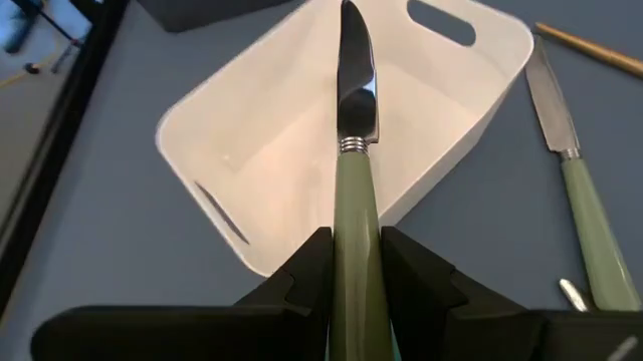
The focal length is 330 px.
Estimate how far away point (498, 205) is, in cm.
21.8
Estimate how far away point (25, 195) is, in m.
0.290
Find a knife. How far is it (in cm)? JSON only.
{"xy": [615, 294], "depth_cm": 17.6}
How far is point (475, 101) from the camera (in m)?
0.232
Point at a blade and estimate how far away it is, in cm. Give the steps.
Location: (557, 124)
Edge pixels: (532, 101), (561, 91)
Span in pixels = √((561 - 532)² + (101 - 91)²) = 31 px
Real span ≈ 2.2 cm
Distance = focal length · real span / span in pixels = 330 · 2.2 / 31 = 23.4 cm
